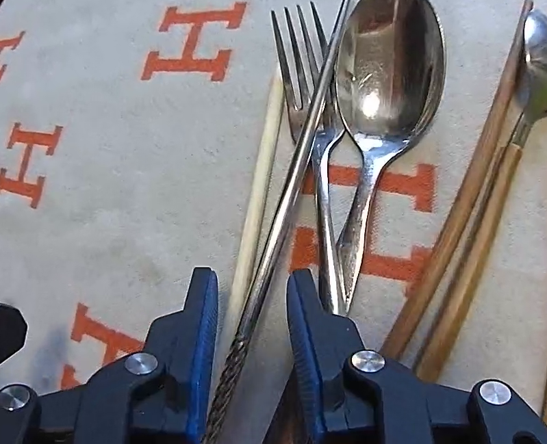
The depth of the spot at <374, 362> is 8 centimeters.
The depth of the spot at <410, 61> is 13 centimeters.
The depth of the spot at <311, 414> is 8 centimeters.
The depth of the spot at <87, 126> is 19 centimeters.
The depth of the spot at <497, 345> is 11 centimeters.
